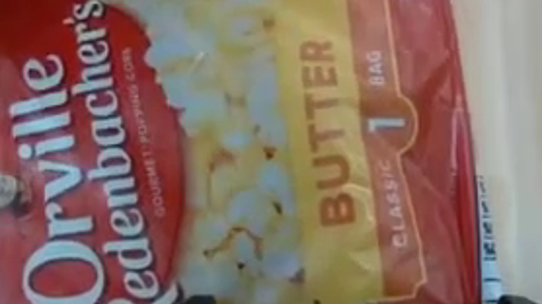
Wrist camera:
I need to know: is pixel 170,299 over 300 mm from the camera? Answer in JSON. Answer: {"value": false}
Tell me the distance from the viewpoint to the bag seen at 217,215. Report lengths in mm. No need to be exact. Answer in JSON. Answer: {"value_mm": 111}
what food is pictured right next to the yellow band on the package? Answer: popcorn
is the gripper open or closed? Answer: looks open
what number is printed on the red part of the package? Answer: 1
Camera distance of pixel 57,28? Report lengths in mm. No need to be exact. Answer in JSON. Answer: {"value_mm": 128}
